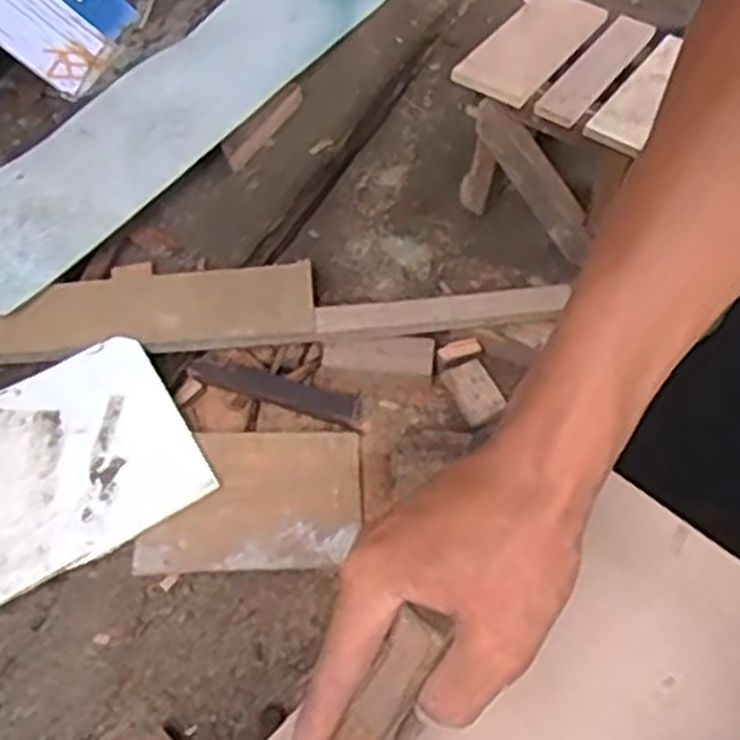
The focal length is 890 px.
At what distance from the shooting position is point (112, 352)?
1.156 meters

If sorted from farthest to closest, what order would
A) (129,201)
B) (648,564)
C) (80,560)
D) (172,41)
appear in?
(172,41) → (129,201) → (80,560) → (648,564)

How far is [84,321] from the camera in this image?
3.876 feet

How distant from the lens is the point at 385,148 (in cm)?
150.4

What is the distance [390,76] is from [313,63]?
0.151m

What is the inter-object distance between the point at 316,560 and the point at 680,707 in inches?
25.75

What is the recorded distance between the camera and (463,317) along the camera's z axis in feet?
4.014

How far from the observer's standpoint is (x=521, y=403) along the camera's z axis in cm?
35.4

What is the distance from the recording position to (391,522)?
346 mm

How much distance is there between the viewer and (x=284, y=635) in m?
1.033

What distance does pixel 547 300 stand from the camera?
1.215 metres

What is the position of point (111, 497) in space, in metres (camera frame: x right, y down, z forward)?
(-0.302, 0.145, 1.060)

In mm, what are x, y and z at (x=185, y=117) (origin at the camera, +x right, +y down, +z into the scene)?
(-325, -444, 1512)

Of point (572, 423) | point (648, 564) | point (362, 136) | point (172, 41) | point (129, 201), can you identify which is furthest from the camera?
point (172, 41)

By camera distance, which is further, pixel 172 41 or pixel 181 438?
pixel 172 41

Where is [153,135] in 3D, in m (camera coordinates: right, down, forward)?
(-0.370, -0.402, 1.471)

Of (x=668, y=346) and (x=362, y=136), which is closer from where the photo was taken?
(x=668, y=346)

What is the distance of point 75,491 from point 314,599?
0.304 meters

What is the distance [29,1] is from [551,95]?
3.345ft

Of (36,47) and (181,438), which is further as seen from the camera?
(36,47)

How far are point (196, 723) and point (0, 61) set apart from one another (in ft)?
3.839

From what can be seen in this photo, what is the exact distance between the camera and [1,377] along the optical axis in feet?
3.755

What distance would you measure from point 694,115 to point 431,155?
1.222m
